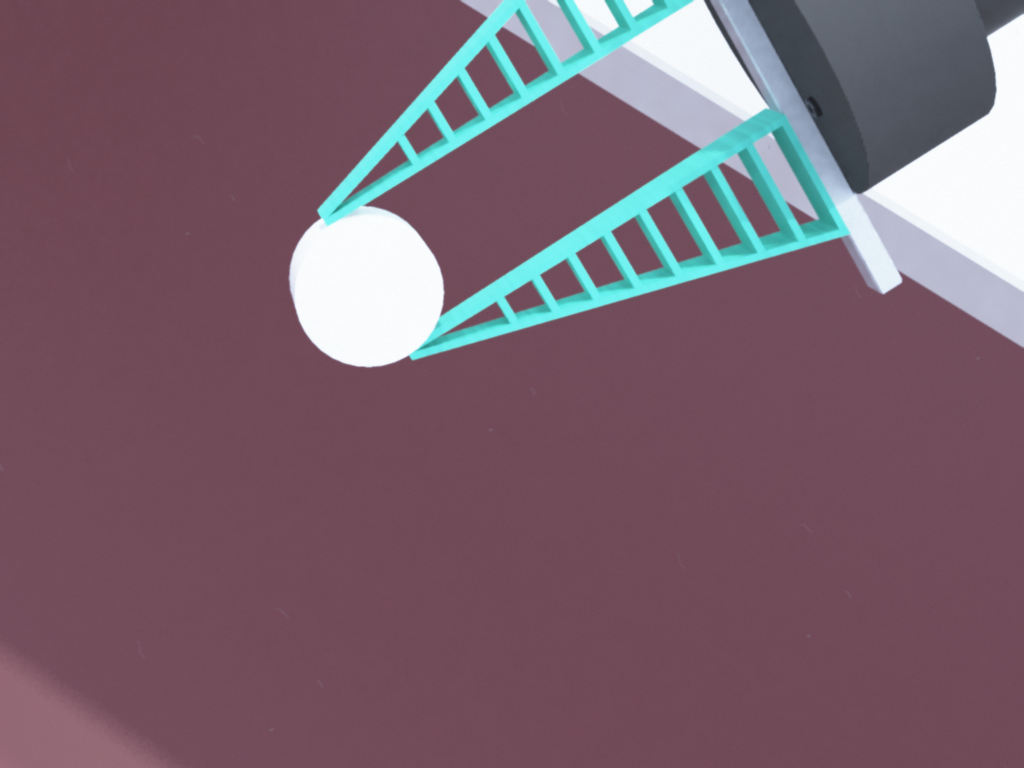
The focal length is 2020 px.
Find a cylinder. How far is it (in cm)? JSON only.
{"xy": [366, 287], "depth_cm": 44.0}
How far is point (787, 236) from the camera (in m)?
0.464
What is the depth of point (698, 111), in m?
0.638
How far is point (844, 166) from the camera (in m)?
0.453
